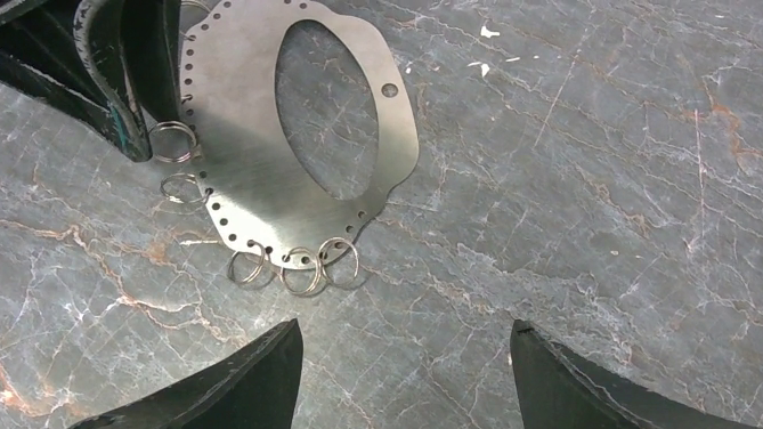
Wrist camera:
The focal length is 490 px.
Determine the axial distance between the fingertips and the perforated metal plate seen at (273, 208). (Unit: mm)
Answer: about 103 mm
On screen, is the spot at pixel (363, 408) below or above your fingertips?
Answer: below
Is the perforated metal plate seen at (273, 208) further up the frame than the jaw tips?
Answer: yes
